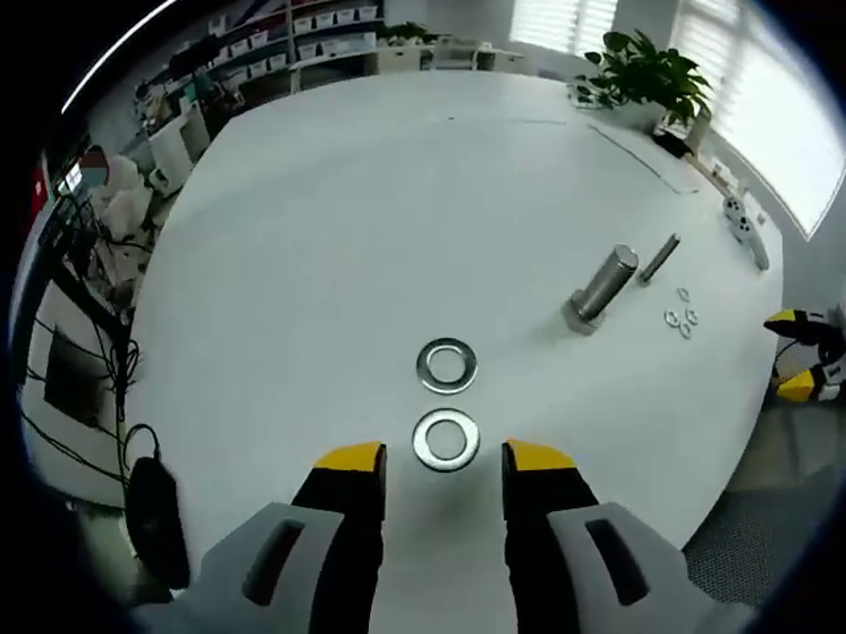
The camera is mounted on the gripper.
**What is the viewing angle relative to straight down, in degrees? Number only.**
30

